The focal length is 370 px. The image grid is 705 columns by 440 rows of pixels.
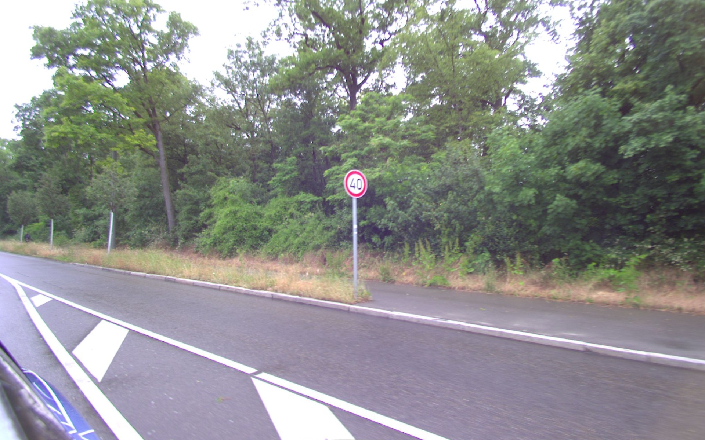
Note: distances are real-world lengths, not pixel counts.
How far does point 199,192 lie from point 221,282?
17.5m

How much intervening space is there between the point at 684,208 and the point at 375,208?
28.5 feet

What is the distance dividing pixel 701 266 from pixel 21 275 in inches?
807

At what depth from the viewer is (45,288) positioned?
9850mm

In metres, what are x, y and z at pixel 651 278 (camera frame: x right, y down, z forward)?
(7.68, 1.45, 9.24)

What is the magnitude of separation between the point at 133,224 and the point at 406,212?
28713 millimetres

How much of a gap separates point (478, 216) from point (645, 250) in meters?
4.40

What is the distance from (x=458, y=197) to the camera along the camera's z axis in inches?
489

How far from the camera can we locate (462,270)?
1159 cm

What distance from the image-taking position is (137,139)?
78.7ft

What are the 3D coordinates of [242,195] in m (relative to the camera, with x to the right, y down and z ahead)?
(-6.02, -1.28, 21.00)

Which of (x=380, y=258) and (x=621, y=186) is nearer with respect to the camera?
(x=621, y=186)

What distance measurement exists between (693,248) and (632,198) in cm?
167

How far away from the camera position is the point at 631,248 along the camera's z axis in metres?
10.0

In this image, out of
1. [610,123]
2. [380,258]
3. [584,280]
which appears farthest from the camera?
[380,258]

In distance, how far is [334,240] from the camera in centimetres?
1618

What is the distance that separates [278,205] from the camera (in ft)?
67.4

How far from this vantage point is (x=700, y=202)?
8650mm

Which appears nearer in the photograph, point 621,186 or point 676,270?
point 676,270

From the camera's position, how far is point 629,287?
26.6ft

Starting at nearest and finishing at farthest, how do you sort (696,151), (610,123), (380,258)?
(696,151), (610,123), (380,258)

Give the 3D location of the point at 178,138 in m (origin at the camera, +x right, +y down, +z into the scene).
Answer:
(-16.42, -7.61, 35.75)

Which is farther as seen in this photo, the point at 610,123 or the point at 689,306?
the point at 610,123
